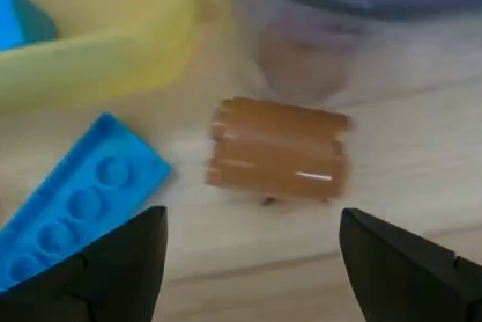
The brown curved block at pixel column 280, row 156 has a width of 4.0 centimetres.
Between the blue block at pixel column 97, row 187 and the brown curved block at pixel column 280, row 156, the distance is 6.6 centimetres.
Seen from the camera, the brown curved block at pixel column 280, row 156 lies at a depth of 11.6 centimetres.
